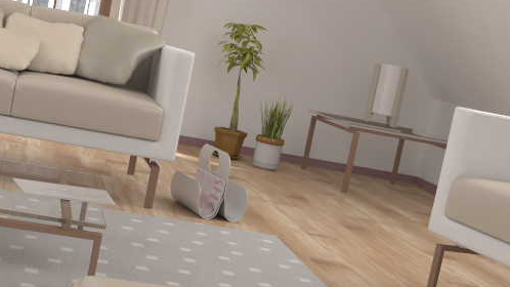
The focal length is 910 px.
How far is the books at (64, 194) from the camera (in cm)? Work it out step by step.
Edge pixels: (17, 185), (112, 198)
Actual size ≈ 27.5 cm
Apparent size = √((112 - 17)² + (198 - 185)²) = 96 px
Distance = focal length · actual size / apparent size = 910 · 27.5 / 96 = 260.7 cm
